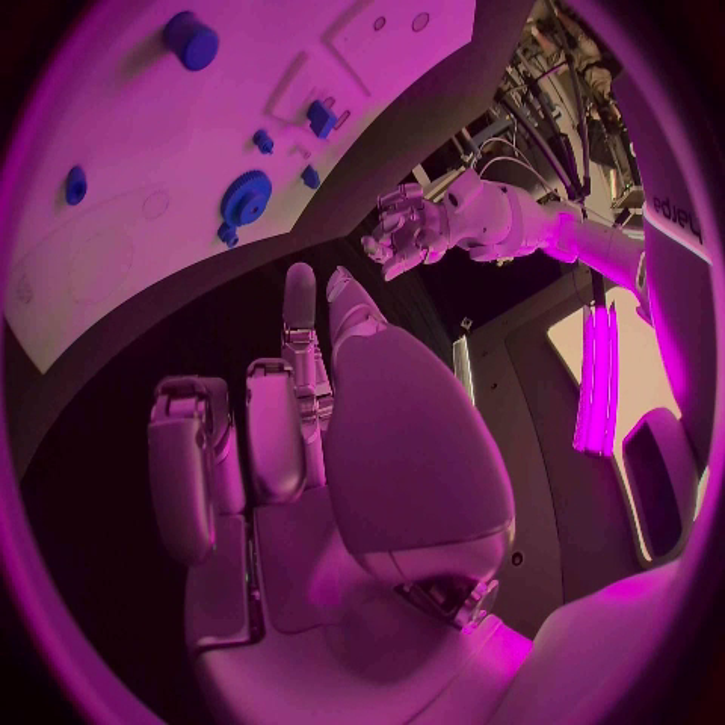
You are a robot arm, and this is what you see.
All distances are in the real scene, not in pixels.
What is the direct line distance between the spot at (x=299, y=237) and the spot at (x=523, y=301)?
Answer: 300.3 cm
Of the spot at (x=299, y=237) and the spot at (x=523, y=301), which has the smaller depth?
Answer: the spot at (x=299, y=237)
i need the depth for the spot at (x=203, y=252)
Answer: 19.1 cm
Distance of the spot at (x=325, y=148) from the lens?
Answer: 20.6 cm
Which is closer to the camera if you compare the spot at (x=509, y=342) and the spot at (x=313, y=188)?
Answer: the spot at (x=313, y=188)
